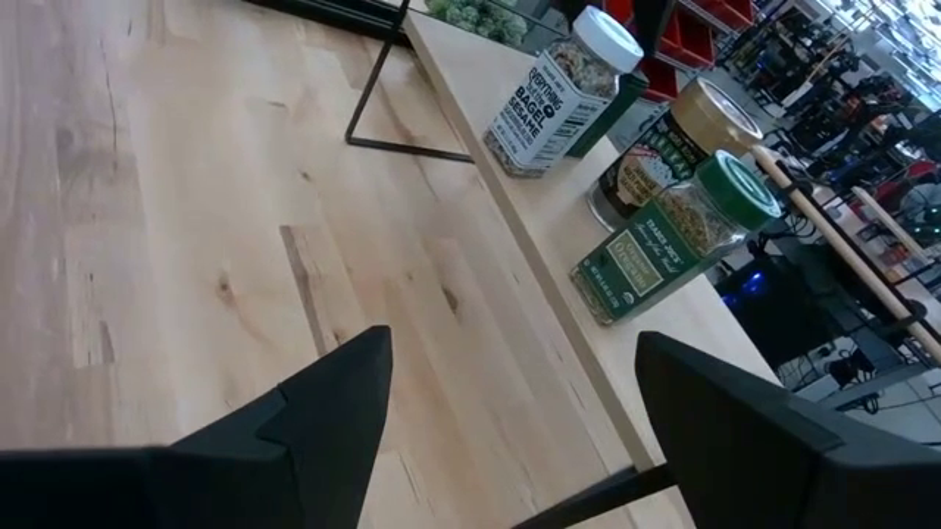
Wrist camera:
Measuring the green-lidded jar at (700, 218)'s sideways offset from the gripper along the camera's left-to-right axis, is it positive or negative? positive
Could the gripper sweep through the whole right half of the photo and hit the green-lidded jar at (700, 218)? yes
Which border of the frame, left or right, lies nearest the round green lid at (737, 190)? right
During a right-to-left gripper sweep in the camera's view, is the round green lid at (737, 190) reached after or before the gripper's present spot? before
